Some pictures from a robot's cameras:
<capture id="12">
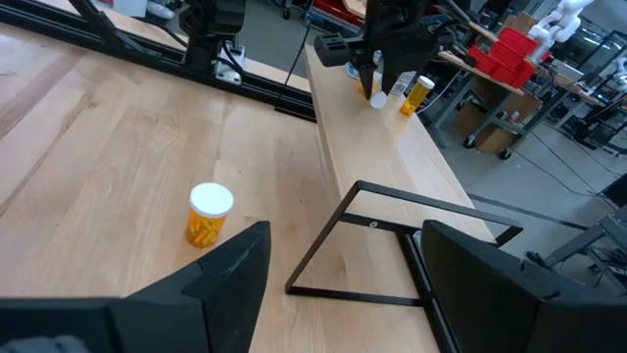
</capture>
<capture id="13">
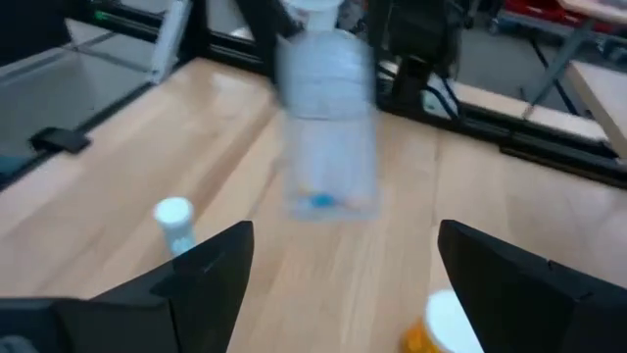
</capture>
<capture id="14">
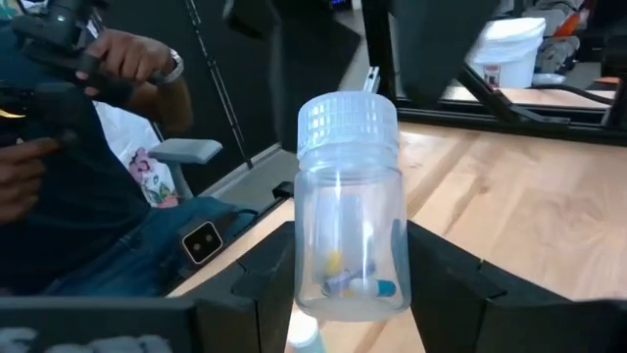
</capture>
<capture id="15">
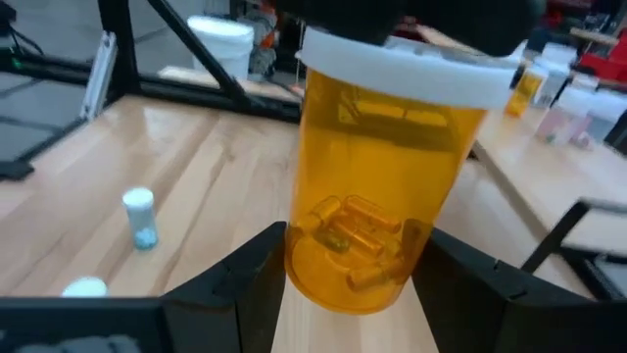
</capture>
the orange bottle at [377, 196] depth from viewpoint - 7.3 cm
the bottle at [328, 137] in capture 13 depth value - 10.3 cm
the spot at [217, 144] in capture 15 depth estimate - 51.0 cm
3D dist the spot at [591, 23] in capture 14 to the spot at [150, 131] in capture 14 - 350.0 cm
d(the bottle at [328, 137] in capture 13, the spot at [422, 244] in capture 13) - 27.0 cm
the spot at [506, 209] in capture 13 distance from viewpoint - 39.2 cm
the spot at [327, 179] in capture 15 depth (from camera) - 7.6 cm
